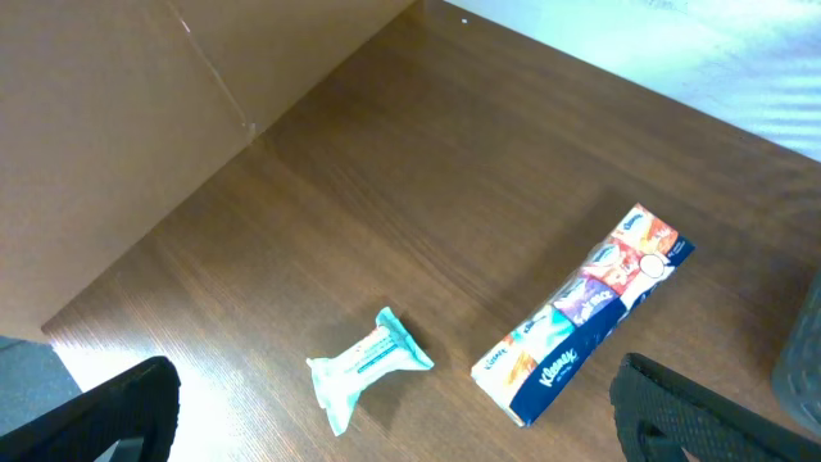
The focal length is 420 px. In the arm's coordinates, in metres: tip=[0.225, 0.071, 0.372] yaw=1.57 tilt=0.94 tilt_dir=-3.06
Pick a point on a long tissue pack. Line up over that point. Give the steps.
Long tissue pack: pixel (529, 366)
Spot straight below the gripper: (447, 431)
Error right in the image: about 0.082 m
Error up in the image: about 0.057 m
Image right, in the arm's axes = (cos(yaw), sin(yaw)) = (cos(1.57), sin(1.57)) = (0.001, 1.000)
Image up, in the arm's axes = (-sin(yaw), cos(yaw)) = (-1.000, 0.001)
Move = error right * image right + error up * image up = 0.082 * (0.001, 1.000) + 0.057 * (-1.000, 0.001) = (-0.057, 0.082) m
Goal = tip + move = (0.225, 0.071) + (-0.057, 0.082) = (0.168, 0.153) m
Length of the move = sqrt((-0.057)^2 + 0.082^2) = 0.100 m
Lined up already (within 0.02 m)? 0.100 >= 0.02, so no
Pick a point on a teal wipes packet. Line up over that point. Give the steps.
Teal wipes packet: pixel (386, 352)
Spot straight below the gripper: (447, 431)
Error right in the image: about -0.060 m
Error up in the image: about 0.074 m
Image right, in the arm's axes = (cos(yaw), sin(yaw)) = (cos(1.57), sin(1.57)) = (0.001, 1.000)
Image up, in the arm's axes = (-sin(yaw), cos(yaw)) = (-1.000, 0.001)
Move = error right * image right + error up * image up = -0.060 * (0.001, 1.000) + 0.074 * (-1.000, 0.001) = (-0.074, -0.060) m
Goal = tip + move = (0.225, 0.071) + (-0.074, -0.060) = (0.151, 0.011) m
Length of the move = sqrt((-0.074)^2 + (-0.060)^2) = 0.095 m
Lined up already (within 0.02 m)? 0.095 >= 0.02, so no
